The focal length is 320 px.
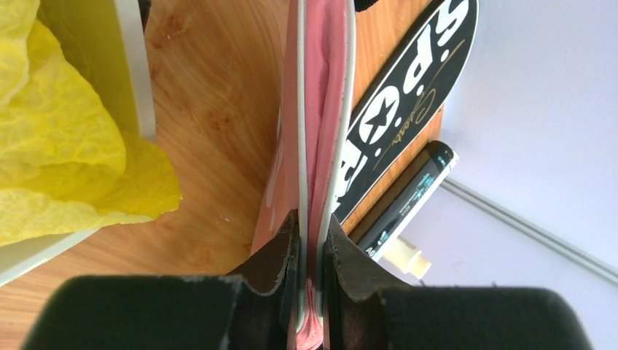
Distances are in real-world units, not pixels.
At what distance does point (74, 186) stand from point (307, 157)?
82mm

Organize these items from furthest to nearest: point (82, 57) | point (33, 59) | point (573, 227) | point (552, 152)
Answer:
point (573, 227), point (552, 152), point (82, 57), point (33, 59)

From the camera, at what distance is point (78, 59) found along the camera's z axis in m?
0.153

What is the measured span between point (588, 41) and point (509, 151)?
0.305 m

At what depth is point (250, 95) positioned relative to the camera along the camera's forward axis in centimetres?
29.1

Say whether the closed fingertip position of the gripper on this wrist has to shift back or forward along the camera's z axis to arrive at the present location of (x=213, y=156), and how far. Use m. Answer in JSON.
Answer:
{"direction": "forward", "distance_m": 0.148}

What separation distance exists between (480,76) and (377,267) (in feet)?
2.165

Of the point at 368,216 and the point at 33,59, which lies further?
the point at 368,216

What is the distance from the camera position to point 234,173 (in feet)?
1.085

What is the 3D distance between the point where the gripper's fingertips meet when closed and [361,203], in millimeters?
506

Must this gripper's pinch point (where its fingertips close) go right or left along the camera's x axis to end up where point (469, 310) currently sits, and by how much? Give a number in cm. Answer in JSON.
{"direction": "right", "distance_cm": 1.7}

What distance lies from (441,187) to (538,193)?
0.285 meters

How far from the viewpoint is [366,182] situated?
1.899ft

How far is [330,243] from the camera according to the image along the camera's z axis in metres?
0.101

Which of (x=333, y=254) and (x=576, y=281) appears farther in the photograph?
(x=576, y=281)

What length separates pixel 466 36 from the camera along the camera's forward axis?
0.549 metres

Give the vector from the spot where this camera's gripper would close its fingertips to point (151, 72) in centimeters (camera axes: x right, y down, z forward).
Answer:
(-11.2, -9.1, 6.8)

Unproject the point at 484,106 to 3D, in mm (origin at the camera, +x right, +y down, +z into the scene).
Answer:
(363, -153, 669)

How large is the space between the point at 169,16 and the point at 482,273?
3.059ft

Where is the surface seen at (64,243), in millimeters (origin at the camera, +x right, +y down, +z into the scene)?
(-121, 32, 151)

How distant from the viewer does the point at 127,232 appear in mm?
271

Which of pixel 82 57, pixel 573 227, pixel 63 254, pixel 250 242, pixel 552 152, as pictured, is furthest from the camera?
pixel 573 227

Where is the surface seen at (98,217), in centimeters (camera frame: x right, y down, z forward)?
(-7.8, 1.4, 11.2)

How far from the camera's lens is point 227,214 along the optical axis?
1.166ft

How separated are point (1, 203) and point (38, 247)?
6.2 centimetres

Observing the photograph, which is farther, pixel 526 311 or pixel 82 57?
pixel 82 57

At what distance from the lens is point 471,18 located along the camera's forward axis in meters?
0.519
